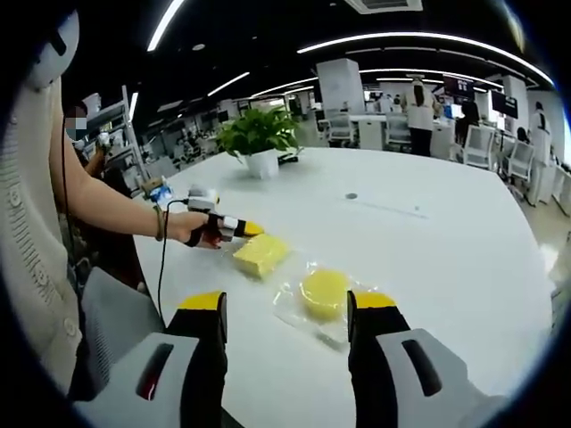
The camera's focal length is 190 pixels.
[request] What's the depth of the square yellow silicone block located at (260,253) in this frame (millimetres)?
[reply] About 364 mm.
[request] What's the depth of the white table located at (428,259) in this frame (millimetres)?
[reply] About 294 mm.
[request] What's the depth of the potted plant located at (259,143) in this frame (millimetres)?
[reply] About 755 mm.
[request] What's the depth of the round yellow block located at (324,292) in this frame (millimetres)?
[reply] About 260 mm.
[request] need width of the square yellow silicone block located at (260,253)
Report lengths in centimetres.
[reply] I'd say 9.6 cm.
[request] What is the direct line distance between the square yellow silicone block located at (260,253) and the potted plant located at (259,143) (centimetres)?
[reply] Roughly 54.3 cm in a straight line.
